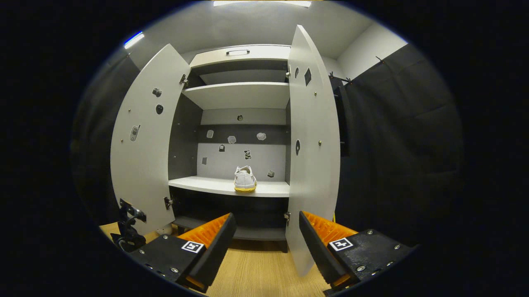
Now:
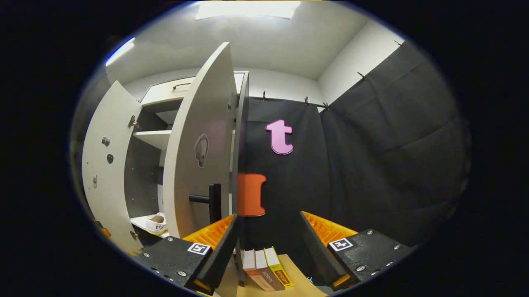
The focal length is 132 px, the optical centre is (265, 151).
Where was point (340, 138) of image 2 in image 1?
[363, 108]
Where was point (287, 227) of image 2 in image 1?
hidden
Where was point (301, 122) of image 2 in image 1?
hidden
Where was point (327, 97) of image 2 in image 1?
[348, 74]
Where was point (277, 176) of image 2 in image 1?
hidden
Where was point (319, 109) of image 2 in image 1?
[343, 82]
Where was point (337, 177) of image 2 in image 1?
[362, 140]
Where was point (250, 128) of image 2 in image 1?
hidden
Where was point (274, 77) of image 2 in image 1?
hidden
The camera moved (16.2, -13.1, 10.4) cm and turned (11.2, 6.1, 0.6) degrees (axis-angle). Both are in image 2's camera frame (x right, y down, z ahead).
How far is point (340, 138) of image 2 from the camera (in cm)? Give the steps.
In image 1: (363, 108)
Lens distortion: too large to triangulate
Depth by eye ≈ 79.1 cm
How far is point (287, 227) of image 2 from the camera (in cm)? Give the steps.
In image 1: hidden, so can't triangulate
Depth by eye ≈ 68.6 cm
